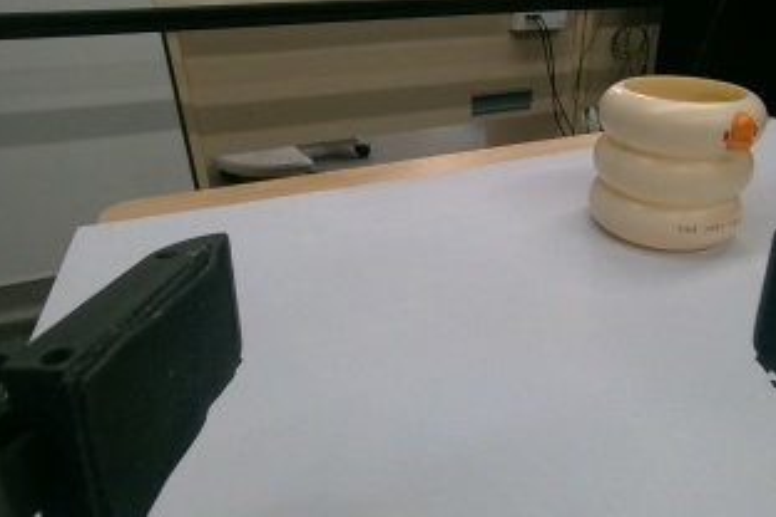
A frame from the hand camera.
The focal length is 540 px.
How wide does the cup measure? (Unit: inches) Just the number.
3.9

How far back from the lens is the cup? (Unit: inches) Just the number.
13.1

